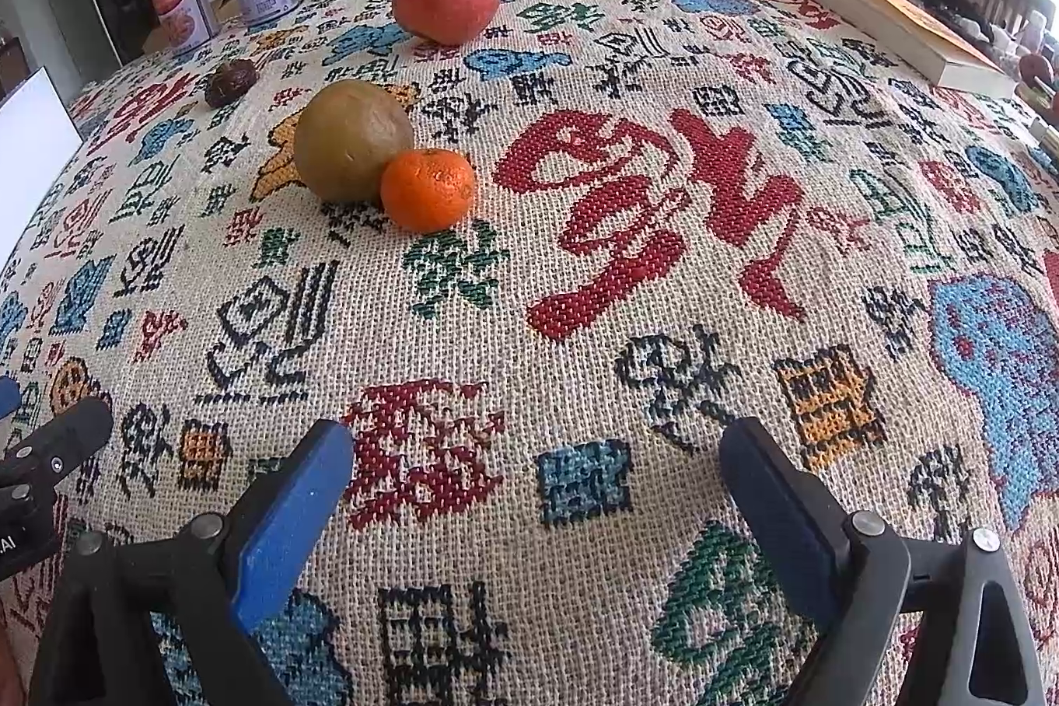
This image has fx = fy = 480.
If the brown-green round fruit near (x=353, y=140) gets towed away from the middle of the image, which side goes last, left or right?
right
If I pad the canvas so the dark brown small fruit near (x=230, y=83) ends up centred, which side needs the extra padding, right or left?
left
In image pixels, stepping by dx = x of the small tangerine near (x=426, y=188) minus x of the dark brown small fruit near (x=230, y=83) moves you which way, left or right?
right
